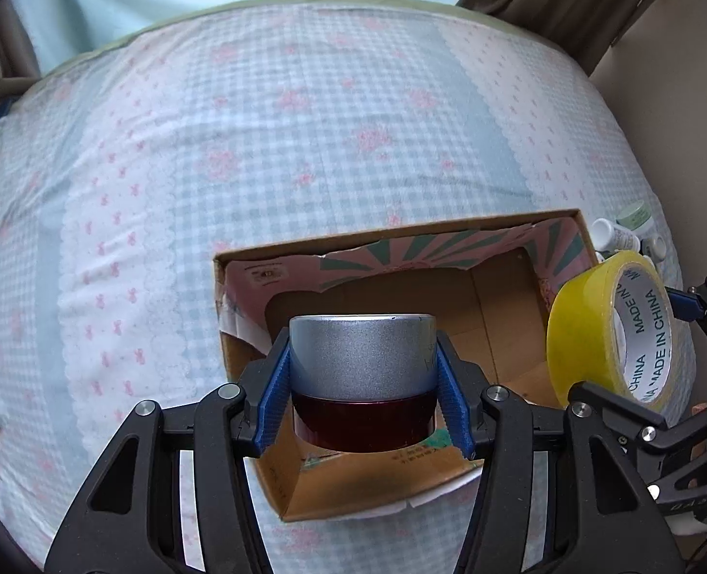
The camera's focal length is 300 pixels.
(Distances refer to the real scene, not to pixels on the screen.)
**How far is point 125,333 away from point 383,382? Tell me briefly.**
Roughly 0.27 metres in a straight line.

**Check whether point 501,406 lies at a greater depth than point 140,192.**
no

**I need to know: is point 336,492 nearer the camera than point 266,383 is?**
no

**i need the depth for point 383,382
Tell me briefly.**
Roughly 0.09 metres from the viewpoint.

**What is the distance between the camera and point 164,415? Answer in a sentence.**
I'd say 0.07 metres.

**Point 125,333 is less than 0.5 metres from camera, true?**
yes

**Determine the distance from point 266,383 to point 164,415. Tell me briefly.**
~0.04 metres

